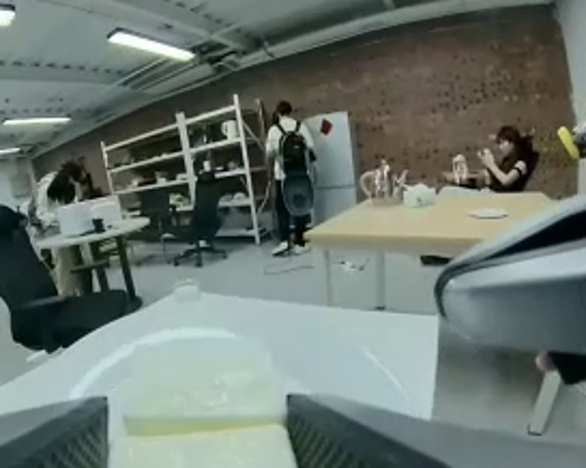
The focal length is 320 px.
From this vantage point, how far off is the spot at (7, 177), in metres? Depth: 4.14 meters.
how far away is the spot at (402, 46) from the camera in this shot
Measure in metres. Approximately 3.63 meters.
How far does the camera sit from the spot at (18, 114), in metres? 3.93 meters.
